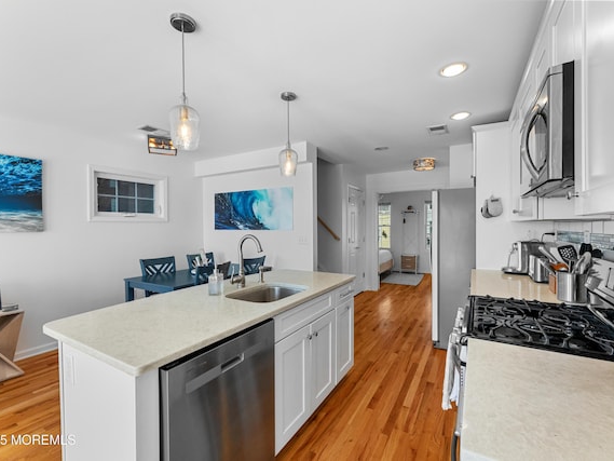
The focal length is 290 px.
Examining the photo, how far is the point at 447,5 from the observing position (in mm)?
1394

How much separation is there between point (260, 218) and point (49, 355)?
9.15ft

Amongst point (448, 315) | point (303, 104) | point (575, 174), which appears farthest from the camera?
point (448, 315)

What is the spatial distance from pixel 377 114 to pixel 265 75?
3.97ft

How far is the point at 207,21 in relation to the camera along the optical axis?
1.51 m

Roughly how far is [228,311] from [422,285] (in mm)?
5873

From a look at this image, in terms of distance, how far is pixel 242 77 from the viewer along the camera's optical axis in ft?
6.86

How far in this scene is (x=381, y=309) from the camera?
15.2 ft

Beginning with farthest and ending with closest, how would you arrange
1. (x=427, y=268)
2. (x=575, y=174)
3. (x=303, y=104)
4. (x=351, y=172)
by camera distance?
(x=427, y=268)
(x=351, y=172)
(x=303, y=104)
(x=575, y=174)

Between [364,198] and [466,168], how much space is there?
2373 mm

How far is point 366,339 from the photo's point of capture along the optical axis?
3396 mm

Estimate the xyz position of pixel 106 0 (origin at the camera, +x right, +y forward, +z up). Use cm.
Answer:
(-94, 139, 108)

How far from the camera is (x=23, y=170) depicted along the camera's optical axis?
9.90 ft

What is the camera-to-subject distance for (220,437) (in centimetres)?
123

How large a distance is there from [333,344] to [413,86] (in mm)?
2038

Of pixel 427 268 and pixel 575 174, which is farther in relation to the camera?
pixel 427 268

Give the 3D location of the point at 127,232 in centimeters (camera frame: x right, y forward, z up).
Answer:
(-236, 392, -3)

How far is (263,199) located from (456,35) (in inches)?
122

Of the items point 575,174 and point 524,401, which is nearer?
point 524,401

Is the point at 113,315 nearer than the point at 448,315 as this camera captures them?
Yes

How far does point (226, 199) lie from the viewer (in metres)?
4.68

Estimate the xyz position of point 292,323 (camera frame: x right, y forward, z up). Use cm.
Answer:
(-8, 170, -54)

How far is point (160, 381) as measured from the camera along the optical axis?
1.03m
